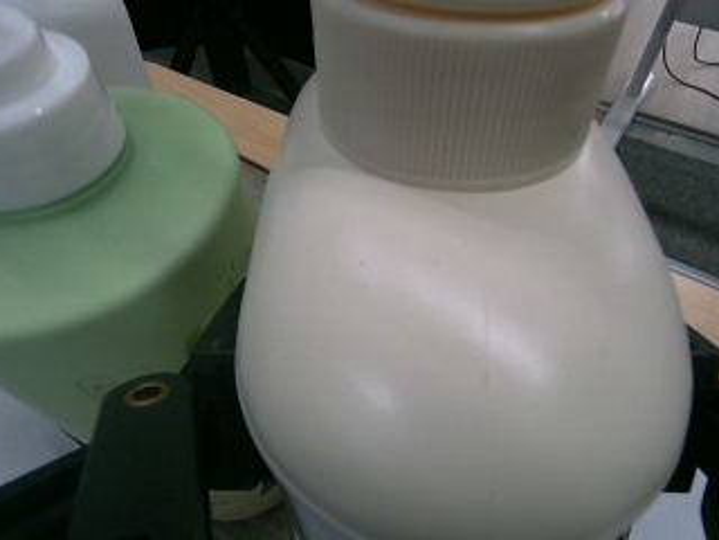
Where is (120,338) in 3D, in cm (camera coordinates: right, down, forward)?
(-4.8, 1.4, 10.0)

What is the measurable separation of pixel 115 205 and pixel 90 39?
0.269ft

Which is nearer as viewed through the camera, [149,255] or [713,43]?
[149,255]

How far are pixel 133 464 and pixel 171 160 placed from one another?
0.071 m

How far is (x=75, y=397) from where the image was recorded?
109 mm

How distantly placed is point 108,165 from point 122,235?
0.053ft

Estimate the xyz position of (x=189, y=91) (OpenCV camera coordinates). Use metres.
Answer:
(-0.168, -0.178, 0.494)

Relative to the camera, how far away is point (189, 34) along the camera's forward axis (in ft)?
4.420

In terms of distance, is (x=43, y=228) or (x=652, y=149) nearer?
(x=43, y=228)

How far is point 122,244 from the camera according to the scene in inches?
3.90

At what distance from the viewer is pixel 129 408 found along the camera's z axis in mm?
76

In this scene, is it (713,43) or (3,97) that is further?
(713,43)

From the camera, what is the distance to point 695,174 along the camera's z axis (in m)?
1.249

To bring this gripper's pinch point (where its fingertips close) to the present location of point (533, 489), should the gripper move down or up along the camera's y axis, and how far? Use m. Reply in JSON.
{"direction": "down", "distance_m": 0.018}

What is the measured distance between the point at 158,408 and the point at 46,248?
4.4 centimetres

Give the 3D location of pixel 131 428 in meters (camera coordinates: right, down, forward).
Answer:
(-0.033, 0.023, 0.072)

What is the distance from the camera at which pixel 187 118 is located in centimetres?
12.5

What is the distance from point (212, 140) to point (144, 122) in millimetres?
17

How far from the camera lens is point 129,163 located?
4.36 inches

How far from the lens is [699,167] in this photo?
1.264m

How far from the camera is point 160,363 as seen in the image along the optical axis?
0.104 meters

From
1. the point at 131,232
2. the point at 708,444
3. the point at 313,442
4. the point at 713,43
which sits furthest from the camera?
the point at 713,43

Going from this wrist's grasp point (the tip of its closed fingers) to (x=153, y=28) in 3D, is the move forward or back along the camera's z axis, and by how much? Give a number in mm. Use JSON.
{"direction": "forward", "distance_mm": 1349}

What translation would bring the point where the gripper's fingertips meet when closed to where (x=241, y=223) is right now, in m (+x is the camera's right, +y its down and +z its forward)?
(-0.043, -0.017, 0.006)

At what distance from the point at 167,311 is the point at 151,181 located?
2.9cm

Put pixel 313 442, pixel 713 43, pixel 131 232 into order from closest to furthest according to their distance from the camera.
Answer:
pixel 313 442 < pixel 131 232 < pixel 713 43

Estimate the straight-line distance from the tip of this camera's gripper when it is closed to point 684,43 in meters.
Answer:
2.041
